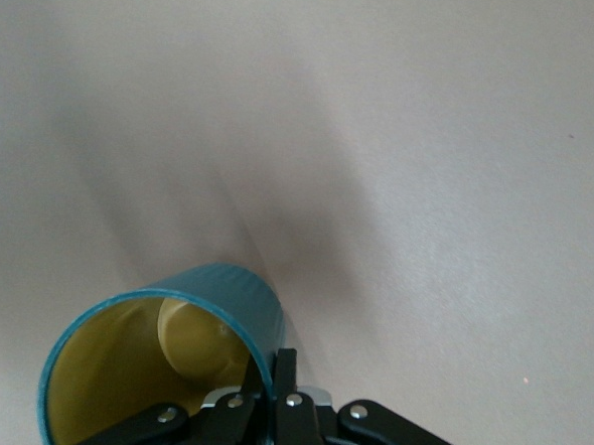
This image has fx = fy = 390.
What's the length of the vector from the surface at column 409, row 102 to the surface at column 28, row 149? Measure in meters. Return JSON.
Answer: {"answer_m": 0.240}
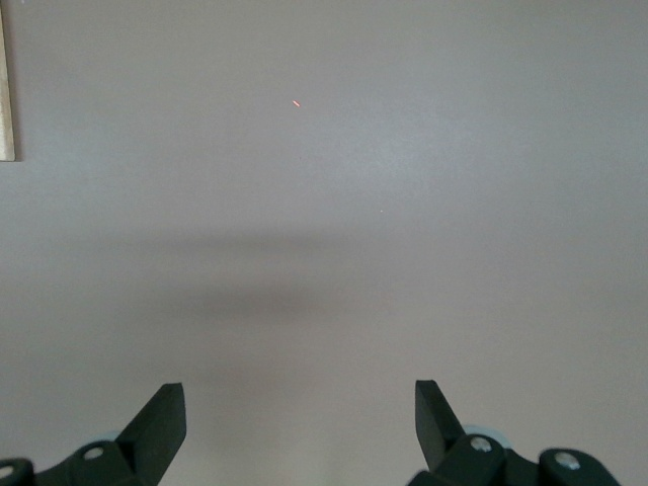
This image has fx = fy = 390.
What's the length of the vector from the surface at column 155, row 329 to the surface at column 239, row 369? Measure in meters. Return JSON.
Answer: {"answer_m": 0.143}
